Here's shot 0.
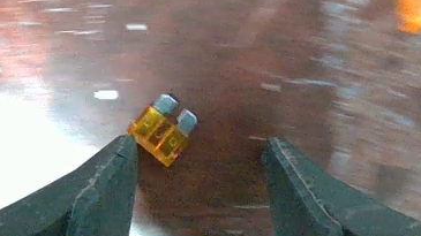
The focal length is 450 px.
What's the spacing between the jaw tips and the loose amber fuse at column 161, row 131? 1.0 centimetres.
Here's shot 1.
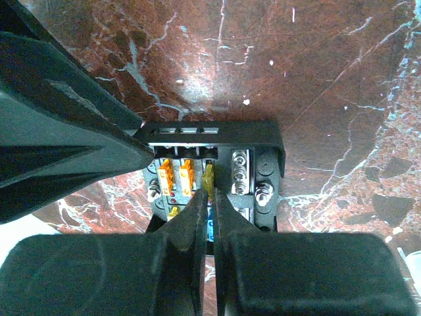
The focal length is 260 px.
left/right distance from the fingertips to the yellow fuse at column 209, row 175 Right by 0.4 centimetres.
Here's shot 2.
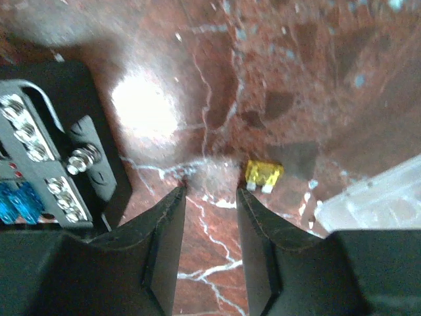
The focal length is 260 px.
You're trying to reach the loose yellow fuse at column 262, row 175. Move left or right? Right.
